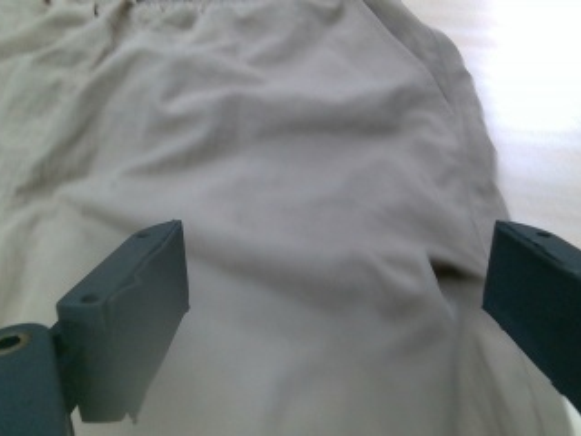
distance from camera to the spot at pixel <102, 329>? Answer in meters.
About 0.066 m.
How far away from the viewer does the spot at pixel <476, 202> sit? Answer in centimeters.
About 18.4 cm.
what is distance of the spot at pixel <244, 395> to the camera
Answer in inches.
6.3 in.
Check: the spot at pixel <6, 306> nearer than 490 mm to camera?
yes
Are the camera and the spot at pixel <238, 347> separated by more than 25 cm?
no
